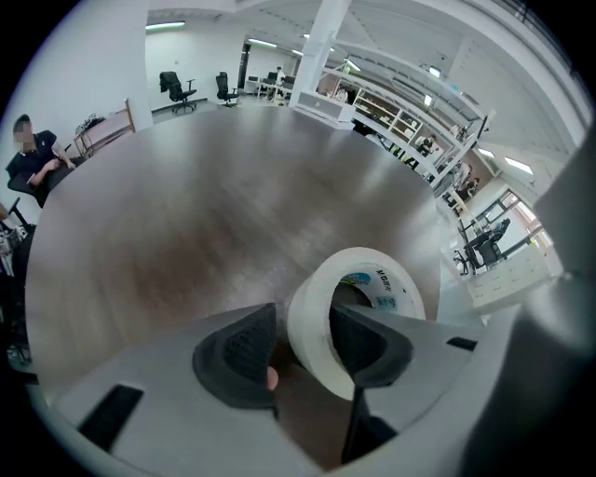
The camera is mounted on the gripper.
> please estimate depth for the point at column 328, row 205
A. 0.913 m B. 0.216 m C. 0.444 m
B
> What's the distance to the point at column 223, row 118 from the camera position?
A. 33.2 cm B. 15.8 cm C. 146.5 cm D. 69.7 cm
A
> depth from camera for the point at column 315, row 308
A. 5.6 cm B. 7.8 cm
B
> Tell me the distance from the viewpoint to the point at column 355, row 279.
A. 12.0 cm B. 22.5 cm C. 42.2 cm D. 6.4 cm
A
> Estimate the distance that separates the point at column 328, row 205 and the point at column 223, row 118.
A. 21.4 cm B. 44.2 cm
B
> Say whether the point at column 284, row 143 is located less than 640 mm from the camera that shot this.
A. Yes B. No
A
